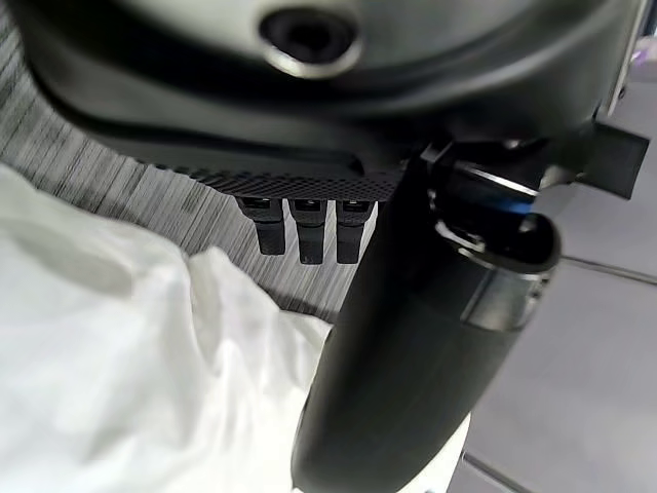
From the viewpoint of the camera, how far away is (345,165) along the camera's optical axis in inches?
2.61

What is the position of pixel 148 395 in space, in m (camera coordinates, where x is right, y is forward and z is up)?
(-0.120, 0.192, -0.084)

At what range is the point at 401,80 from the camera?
51 millimetres

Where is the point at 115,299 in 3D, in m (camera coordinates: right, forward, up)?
(-0.155, 0.212, -0.028)

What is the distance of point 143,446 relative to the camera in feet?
0.577

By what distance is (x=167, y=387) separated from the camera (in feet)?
0.661

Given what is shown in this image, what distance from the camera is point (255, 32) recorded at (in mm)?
48

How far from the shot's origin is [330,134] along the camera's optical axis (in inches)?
2.26

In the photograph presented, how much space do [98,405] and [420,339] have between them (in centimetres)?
19.8

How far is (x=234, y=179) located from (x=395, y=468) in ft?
0.286

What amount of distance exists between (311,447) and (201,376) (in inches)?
6.67

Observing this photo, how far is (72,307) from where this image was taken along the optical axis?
0.190 meters

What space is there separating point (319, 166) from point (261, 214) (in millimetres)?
102

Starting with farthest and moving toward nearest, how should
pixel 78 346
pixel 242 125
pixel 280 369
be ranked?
1. pixel 280 369
2. pixel 78 346
3. pixel 242 125

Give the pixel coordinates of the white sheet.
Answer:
(122, 370)

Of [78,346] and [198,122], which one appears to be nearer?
[198,122]

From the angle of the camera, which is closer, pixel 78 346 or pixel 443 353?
pixel 443 353

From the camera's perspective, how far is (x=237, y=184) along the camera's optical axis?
0.095m
